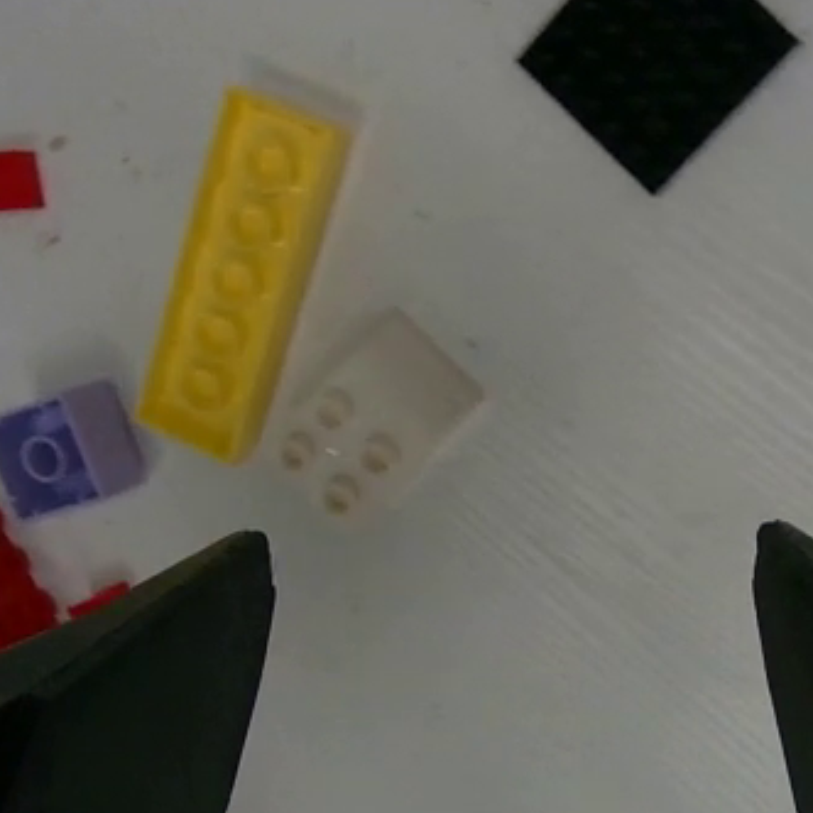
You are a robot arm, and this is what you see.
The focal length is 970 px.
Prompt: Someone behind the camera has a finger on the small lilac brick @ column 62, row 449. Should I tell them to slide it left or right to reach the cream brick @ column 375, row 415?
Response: right

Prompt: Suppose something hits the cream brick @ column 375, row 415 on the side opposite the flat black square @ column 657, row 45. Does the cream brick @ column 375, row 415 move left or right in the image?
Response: right

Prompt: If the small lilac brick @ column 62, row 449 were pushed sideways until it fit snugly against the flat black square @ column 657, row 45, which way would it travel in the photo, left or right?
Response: right

